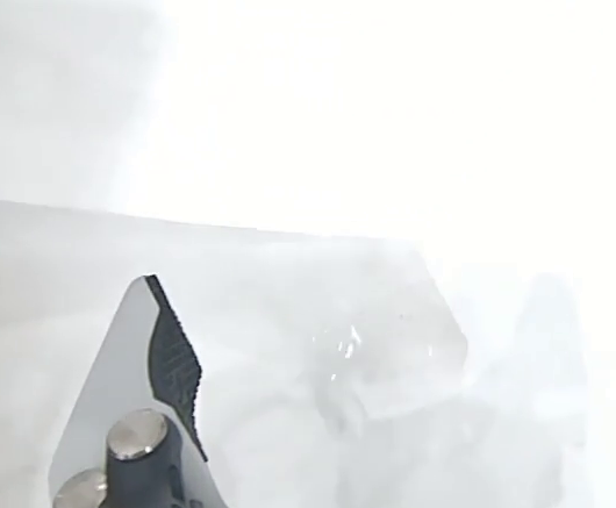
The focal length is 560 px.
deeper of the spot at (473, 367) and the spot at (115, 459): the spot at (473, 367)
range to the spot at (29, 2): 24 cm
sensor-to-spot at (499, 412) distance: 18 cm
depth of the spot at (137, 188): 22 cm
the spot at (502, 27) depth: 21 cm
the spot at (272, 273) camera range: 20 cm
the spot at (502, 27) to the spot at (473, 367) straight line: 13 cm
